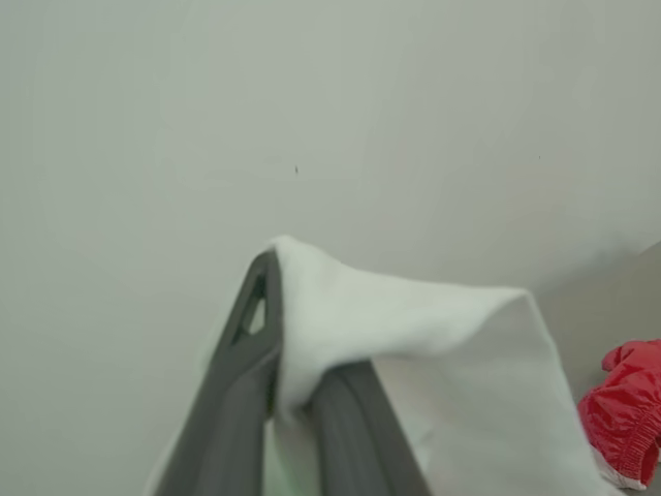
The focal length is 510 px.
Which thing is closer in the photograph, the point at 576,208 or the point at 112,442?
the point at 112,442

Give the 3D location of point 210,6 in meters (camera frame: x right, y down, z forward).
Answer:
(-0.122, -0.247, 0.493)

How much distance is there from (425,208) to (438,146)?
0.096 metres

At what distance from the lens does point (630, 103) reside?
1156mm

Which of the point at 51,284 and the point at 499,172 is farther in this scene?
the point at 499,172

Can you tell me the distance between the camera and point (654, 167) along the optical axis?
4.392 feet

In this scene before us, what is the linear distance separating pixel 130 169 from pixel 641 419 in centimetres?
53.0

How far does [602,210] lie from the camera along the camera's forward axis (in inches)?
47.36

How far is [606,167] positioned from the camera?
1.160 m

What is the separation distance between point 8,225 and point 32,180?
4.6 cm

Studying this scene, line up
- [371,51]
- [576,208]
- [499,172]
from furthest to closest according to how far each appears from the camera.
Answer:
[576,208]
[499,172]
[371,51]

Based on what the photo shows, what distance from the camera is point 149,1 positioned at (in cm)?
45.3

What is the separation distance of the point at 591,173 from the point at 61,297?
106.0 cm

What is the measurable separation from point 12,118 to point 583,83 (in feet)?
3.221

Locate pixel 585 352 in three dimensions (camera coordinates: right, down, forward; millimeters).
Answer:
(321, 133, 674)

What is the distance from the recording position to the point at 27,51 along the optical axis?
39.6 cm

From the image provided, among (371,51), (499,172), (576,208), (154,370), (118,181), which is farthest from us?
(576,208)

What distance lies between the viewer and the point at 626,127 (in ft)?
3.846

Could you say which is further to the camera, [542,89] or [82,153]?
[542,89]

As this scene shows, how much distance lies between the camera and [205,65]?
50.7 cm

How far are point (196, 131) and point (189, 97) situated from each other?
3.6 cm

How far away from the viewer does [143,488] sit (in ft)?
1.913

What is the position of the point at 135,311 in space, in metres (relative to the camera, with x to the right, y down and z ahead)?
(-0.208, 0.068, 0.522)
